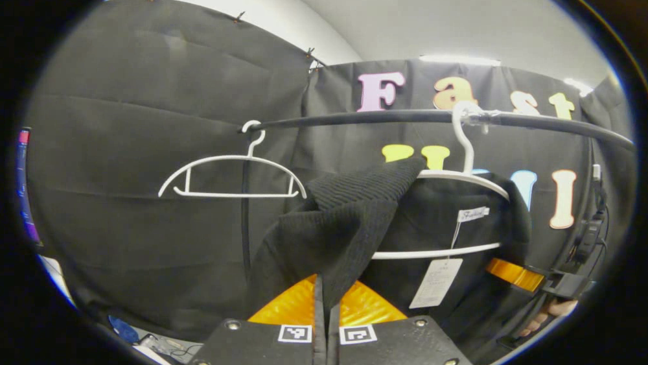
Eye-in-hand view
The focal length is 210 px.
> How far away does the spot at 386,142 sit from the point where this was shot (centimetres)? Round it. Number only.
103
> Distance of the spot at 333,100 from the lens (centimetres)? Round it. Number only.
122
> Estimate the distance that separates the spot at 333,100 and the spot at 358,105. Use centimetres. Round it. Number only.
18
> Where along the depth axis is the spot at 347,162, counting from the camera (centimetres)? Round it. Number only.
110
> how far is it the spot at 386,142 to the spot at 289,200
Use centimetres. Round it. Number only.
63
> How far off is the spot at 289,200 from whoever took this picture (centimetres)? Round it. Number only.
114
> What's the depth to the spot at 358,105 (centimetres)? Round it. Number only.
115
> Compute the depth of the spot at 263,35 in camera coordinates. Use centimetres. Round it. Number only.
100
